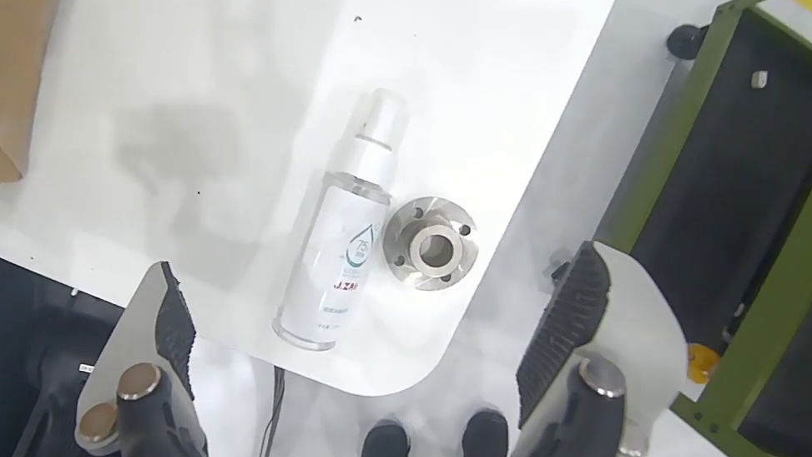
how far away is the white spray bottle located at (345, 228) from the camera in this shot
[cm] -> Its depth is about 21.2 cm.
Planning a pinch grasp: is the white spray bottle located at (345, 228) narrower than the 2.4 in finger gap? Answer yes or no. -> yes
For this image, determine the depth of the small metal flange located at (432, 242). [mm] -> 229 mm.
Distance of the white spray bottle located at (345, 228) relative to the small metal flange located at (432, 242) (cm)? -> Best guess: 5.2 cm.
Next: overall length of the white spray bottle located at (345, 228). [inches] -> It measures roughly 6.1 in.
